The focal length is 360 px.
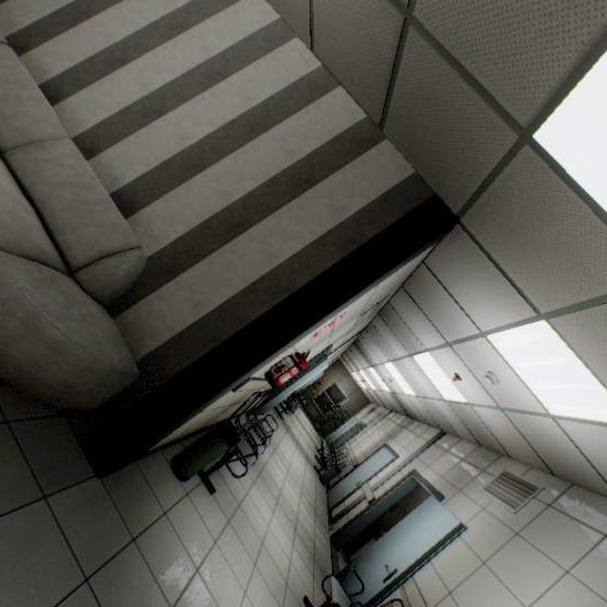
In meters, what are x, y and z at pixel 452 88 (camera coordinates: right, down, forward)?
(0.90, -1.30, 2.10)

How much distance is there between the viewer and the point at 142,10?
343 centimetres

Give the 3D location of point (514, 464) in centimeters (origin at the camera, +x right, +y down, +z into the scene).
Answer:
(307, 234, 505)

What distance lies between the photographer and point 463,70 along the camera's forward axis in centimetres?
198

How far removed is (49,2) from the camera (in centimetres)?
350

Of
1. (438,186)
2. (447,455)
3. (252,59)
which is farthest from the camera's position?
(447,455)

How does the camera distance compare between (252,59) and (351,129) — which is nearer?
(351,129)

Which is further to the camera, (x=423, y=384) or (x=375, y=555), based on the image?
(x=423, y=384)

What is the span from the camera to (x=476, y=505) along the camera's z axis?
4801 mm

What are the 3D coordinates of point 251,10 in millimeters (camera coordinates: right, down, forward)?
(-489, -2780, 3385)

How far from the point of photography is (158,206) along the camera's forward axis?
2983mm

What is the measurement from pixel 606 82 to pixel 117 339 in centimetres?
307

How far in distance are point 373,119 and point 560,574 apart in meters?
4.33

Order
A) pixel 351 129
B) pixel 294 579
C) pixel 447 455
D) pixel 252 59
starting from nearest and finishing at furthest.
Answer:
pixel 351 129
pixel 252 59
pixel 294 579
pixel 447 455

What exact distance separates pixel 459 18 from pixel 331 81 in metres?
1.58

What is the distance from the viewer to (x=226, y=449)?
355 centimetres

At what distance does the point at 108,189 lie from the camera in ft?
9.97

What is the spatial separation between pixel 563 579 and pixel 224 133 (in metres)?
4.88

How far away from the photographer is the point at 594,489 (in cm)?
357

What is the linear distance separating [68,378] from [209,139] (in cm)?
217

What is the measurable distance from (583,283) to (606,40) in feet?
4.30

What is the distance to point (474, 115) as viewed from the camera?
2082 millimetres

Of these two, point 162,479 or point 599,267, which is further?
point 162,479
